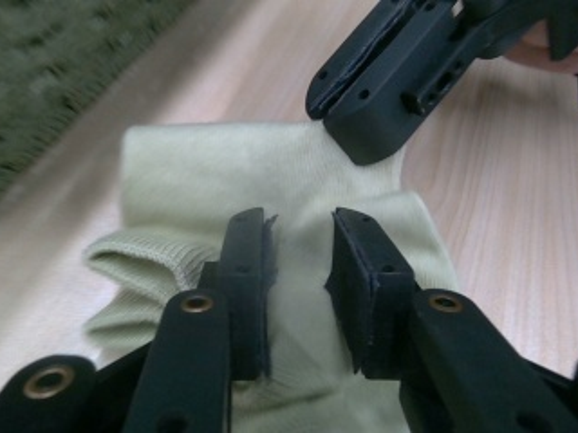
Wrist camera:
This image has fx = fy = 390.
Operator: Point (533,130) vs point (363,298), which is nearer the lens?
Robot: Pretty sure it's point (363,298).
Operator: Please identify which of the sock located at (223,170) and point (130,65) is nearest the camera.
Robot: The sock located at (223,170) is closer.
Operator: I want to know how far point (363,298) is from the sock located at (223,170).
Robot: My estimate is 4.5 centimeters.
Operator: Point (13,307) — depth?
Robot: It's about 10.1 centimeters away.
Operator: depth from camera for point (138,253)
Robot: Approximately 8.5 centimeters.
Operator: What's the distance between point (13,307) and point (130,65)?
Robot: approx 10.2 centimeters
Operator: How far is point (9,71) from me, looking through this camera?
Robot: About 10.1 centimeters from the camera.
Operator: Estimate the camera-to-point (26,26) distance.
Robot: Somewhere near 10.0 centimeters.
